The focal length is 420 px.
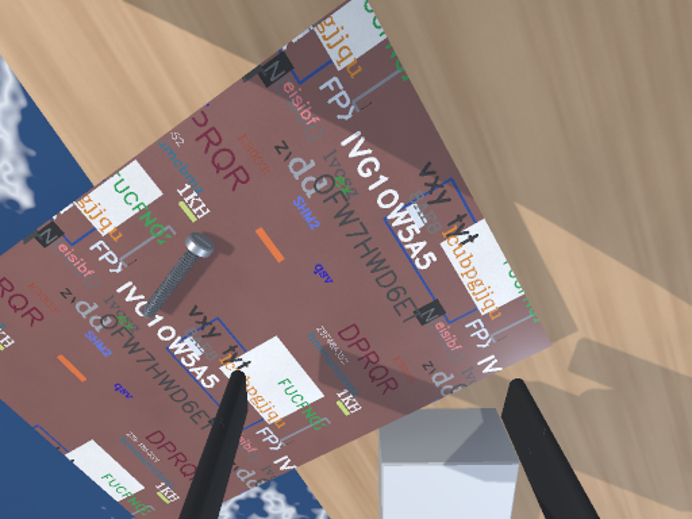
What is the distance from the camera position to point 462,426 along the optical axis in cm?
19.1

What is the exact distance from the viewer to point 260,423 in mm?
178

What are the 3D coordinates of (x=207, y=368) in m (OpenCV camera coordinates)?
(-0.055, 0.043, 0.168)

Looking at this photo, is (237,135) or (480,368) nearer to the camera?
(237,135)

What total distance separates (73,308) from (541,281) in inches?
7.34

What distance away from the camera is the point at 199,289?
0.15m

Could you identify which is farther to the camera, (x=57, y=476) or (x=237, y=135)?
(x=57, y=476)

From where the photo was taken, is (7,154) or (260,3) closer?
(260,3)

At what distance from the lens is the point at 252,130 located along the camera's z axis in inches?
5.28

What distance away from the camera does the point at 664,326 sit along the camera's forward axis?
7.27 inches

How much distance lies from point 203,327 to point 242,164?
6.5 centimetres

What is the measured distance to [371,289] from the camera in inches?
6.06

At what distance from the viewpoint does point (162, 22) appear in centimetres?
14.5

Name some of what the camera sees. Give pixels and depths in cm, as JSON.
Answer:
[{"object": "bolt", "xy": [175, 279], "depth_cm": 14.6}, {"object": "box", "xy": [446, 465], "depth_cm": 17.3}, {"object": "book", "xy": [285, 291], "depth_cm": 15.5}]

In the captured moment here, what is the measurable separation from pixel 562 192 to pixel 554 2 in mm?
66

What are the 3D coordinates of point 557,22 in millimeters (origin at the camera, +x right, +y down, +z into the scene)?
(72, -80, 143)

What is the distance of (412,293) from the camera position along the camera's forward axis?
0.506 ft

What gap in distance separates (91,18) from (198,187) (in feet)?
0.23
